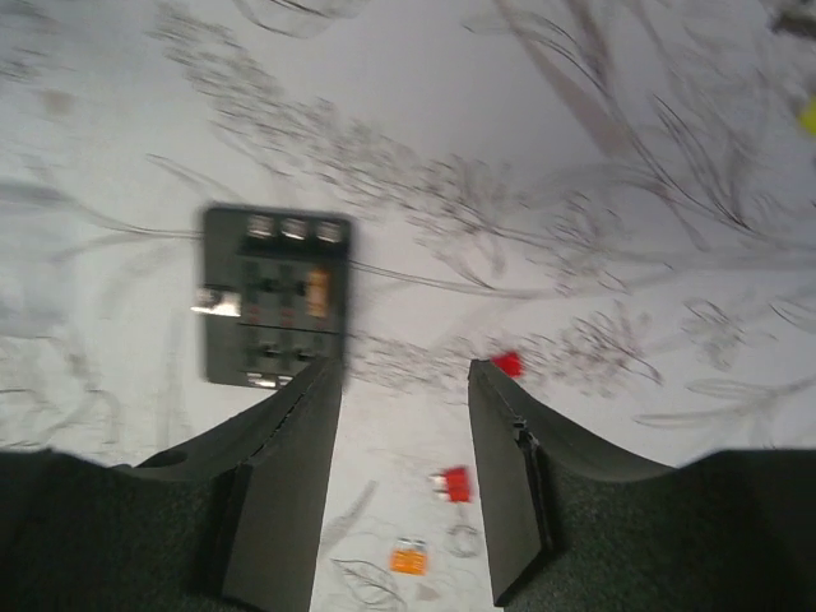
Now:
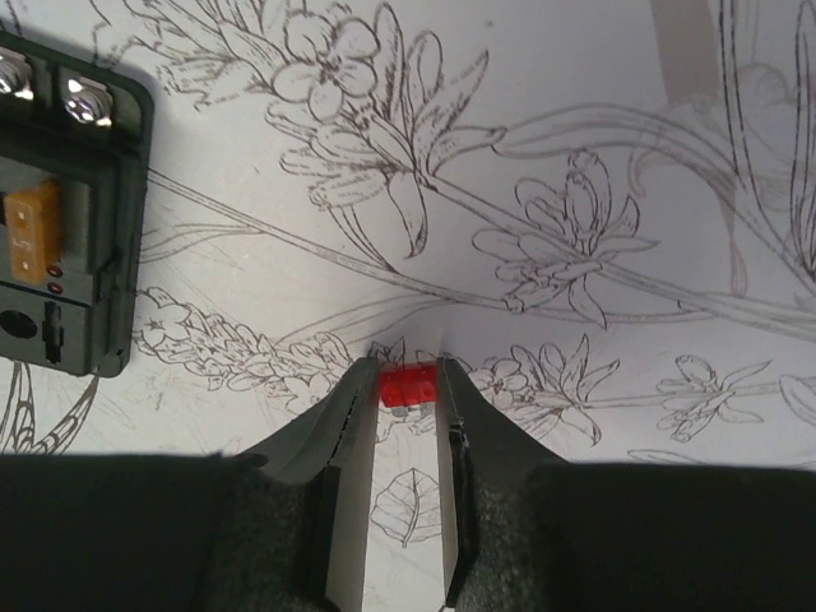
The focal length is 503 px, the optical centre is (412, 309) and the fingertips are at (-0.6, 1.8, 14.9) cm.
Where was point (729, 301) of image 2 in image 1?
[700, 256]
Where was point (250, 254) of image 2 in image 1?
[409, 297]
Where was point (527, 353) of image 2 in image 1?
[584, 323]
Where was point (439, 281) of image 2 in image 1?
[516, 287]
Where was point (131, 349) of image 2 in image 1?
[347, 375]
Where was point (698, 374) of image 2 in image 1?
[706, 311]
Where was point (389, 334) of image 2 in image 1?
[494, 329]
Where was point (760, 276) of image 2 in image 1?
[710, 235]
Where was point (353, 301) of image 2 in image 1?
[468, 312]
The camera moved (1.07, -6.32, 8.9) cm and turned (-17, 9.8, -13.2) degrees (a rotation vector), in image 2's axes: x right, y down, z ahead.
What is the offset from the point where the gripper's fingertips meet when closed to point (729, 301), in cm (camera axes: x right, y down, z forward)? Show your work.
Match in image 1: (700, 256)
Lens distortion: small
Without the rotation = (700, 256) rotated by (17, -9.8, 13.2) degrees = (629, 166)
Parallax in y = 166 - 301 = -135 px
Pixels from centre = 166 - 309 = -143 px
Depth = (focal length · move down - pixels from centre · move ahead) / parallax = (503 · (-6.32) - (-143) · 8.9) / (-135) = (-3178.96 - (-1272.7)) / (-135) = -1906.26 / (-135) = 14.1 cm
Right of the camera = (x - centre x) · depth / focal length = (729 - 412) · 14.1 / 503 = 8.9 cm
Down from the camera = (y - centre y) · depth / focal length = (301 - 309) · 14.1 / 503 = -0.2 cm
Offset = (right, down, depth) - fingertips = (8.9, -0.2, 14.1) - (-0.6, 1.8, 14.9) = (9.5, -2.0, -0.8) cm
Would the fingertips close on that exact spot? no
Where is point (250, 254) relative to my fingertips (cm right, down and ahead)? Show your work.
Match in image 1: (409, 297)
Lens distortion: small
Without the rotation = (409, 297) rotated by (17, -9.8, 13.2) degrees = (341, 131)
Parallax in y = 131 - 254 = -123 px
Pixels from centre = 131 - 309 = -178 px
Depth = (focal length · move down - pixels from centre · move ahead) / parallax = (503 · (-6.32) - (-178) · 8.9) / (-123) = (-3178.96 - (-1584.2)) / (-123) = -1594.76 / (-123) = 13.0 cm
Right of the camera = (x - centre x) · depth / focal length = (250 - 412) · 13.0 / 503 = -4.2 cm
Down from the camera = (y - centre y) · depth / focal length = (254 - 309) · 13.0 / 503 = -1.4 cm
Offset = (right, down, depth) - fingertips = (-4.2, -1.4, 13.0) - (-0.6, 1.8, 14.9) = (-3.6, -3.2, -1.9) cm
Would the fingertips close on that exact spot? no
